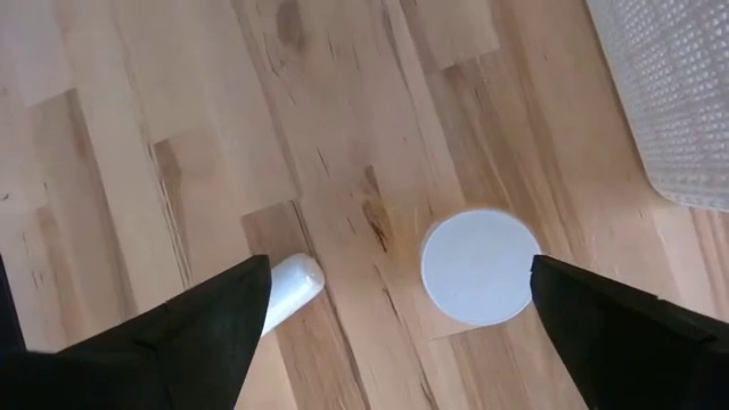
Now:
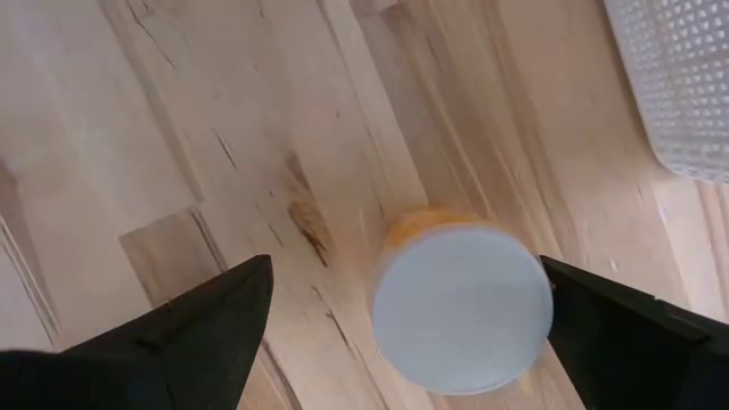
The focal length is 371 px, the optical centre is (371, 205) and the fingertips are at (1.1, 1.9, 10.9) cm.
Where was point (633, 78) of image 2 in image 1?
[632, 124]
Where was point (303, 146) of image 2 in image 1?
[377, 161]
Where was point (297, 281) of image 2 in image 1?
[362, 261]
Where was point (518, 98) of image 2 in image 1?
[542, 137]
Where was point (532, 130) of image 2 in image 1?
[552, 161]
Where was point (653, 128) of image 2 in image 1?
[648, 162]
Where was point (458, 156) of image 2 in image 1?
[493, 176]
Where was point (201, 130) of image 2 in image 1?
[306, 146]
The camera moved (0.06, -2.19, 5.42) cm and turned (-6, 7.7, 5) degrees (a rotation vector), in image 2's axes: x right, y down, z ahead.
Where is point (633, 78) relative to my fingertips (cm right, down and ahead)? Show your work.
In image 1: (632, 124)
Lens distortion: small
With the camera's turn undone = (632, 124) rotated by (6, -7.7, -5) degrees = (561, 71)
Shift in x = 561 - 633 = -72 px
Pixels from centre = 561 - 371 = 190 px
Depth = (focal length * move right - pixels from centre * move ahead) / shift = (371 * 0.06 - 190 * 5.42) / (-72) = (22.26 - 1029.8) / (-72) = -1007.54 / (-72) = 14.0 cm
Right of the camera ~ 10.0 cm
Down from the camera ~ -4.9 cm
Offset = (right, down, depth) - fingertips = (10.0, -4.9, 14.0) - (1.1, 1.9, 10.9) = (8.9, -6.8, 3.1) cm
Between the fingers? no
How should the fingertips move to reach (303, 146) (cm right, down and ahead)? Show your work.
In image 1: (377, 161)
Lens distortion: small
With the camera's turn undone = (377, 161) rotated by (6, -7.7, -5) degrees = (321, 122)
Shift in y = 122 - 146 = -24 px
Pixels from centre = 122 - 205 = -83 px
Depth = (focal length * move down - pixels from centre * move ahead) / shift = (371 * (-2.19) - (-83) * 5.42) / (-24) = (-812.49 - (-449.86)) / (-24) = -362.63 / (-24) = 15.1 cm
Right of the camera = (x - centre x) * depth / focal length = (303 - 371) * 15.1 / 371 = -2.8 cm
Down from the camera = (y - centre y) * depth / focal length = (146 - 205) * 15.1 / 371 = -2.4 cm
Offset = (right, down, depth) - fingertips = (-2.8, -2.4, 15.1) - (1.1, 1.9, 10.9) = (-3.9, -4.3, 4.2) cm
Between the fingers? no
